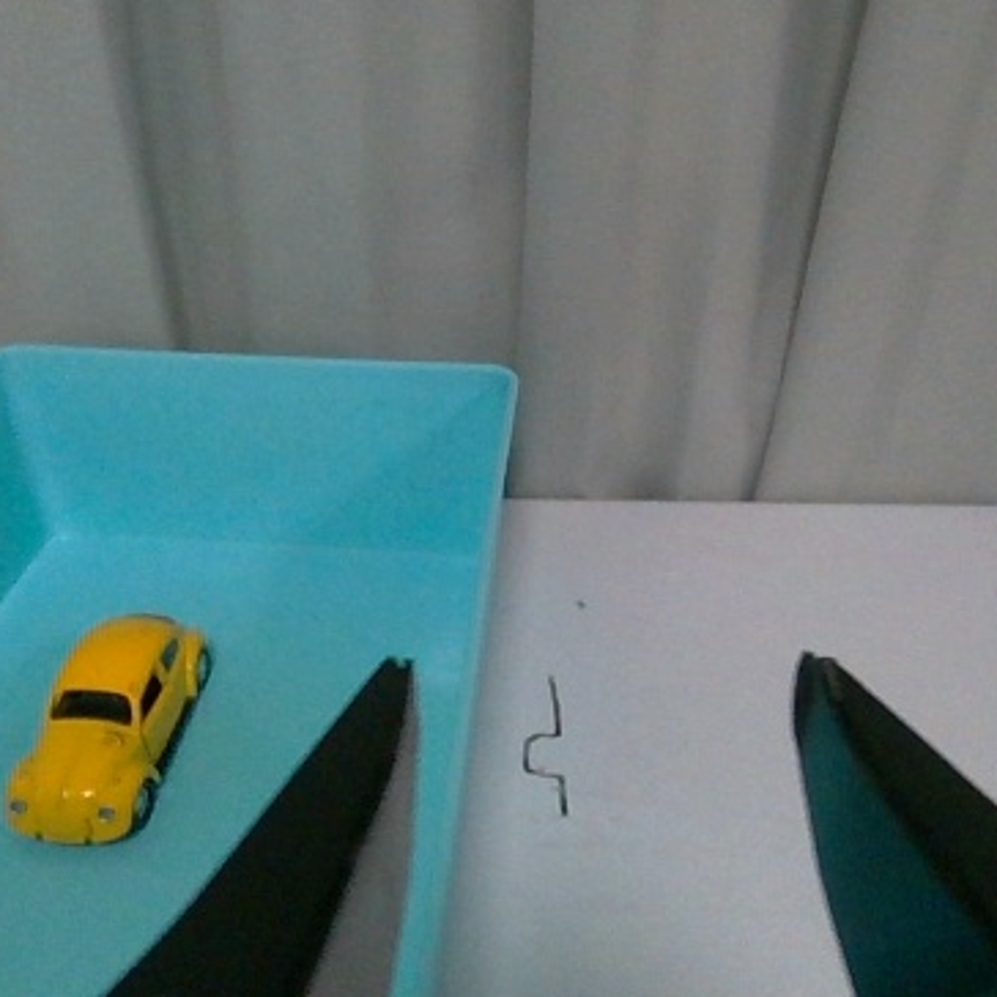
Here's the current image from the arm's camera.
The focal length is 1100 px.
required jaw opening for the yellow beetle toy at [110, 727]	4.5 cm
the yellow beetle toy at [110, 727] actual length	8.6 cm
estimated depth of the yellow beetle toy at [110, 727]	38.4 cm
